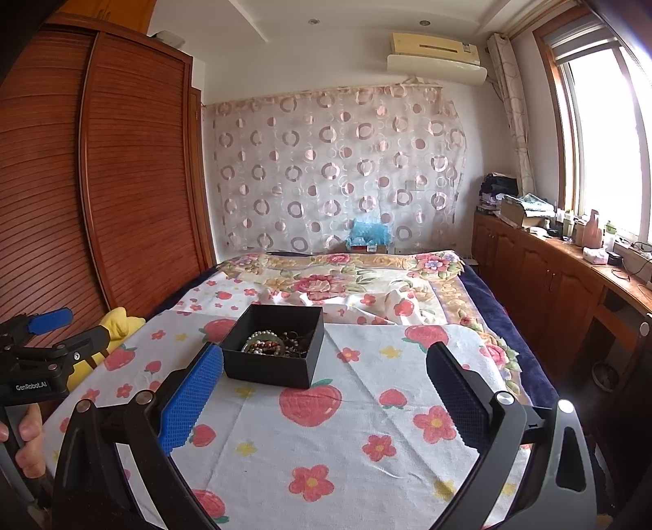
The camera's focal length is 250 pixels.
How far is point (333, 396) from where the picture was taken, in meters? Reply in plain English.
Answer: Point (333, 396) is at a depth of 0.297m.
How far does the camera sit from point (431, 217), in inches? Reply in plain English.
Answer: The z-distance from the camera to point (431, 217) is 79.0in.
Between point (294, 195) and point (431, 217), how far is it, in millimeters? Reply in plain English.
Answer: Point (431, 217) and point (294, 195) are 1217mm apart.
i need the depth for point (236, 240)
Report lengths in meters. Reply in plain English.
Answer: The estimated depth of point (236, 240) from the camera is 2.340m.
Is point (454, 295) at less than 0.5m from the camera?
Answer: No.
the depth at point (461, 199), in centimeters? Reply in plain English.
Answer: The estimated depth of point (461, 199) from the camera is 191.8cm.
